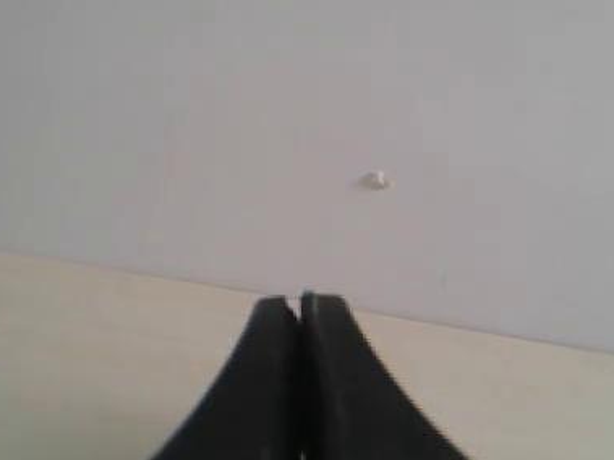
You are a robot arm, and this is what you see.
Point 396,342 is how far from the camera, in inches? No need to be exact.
About 30 inches.
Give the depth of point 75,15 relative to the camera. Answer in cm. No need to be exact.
About 71 centimetres.
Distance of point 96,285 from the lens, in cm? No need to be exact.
About 77 centimetres.
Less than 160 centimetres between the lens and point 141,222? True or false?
True.
